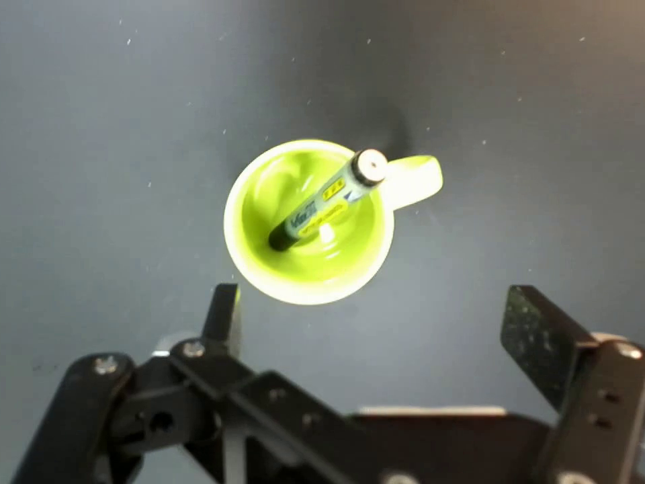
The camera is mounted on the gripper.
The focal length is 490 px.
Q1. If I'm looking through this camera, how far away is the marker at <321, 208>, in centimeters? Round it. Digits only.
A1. 26

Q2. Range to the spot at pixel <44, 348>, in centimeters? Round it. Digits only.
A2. 36

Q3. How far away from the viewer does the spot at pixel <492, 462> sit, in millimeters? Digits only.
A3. 86

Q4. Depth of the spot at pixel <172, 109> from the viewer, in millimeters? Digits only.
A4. 326

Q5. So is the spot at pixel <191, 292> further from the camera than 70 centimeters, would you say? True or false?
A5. false

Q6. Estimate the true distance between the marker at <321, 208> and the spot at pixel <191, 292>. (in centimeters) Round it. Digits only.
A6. 15

